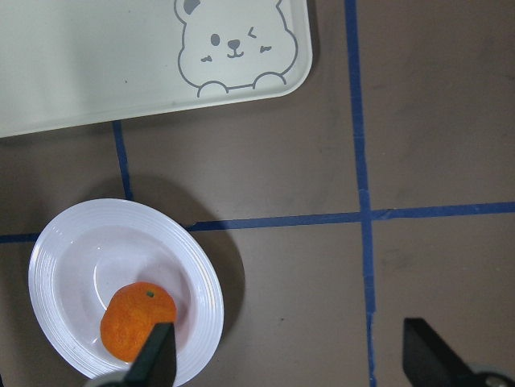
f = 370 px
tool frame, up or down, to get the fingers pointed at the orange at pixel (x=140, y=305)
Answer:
down
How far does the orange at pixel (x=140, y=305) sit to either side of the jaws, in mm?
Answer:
left by 130mm
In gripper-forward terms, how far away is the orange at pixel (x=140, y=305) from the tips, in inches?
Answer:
8.0in
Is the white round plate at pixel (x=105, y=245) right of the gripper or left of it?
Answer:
left
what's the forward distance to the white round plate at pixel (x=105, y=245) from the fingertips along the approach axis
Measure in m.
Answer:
0.242m
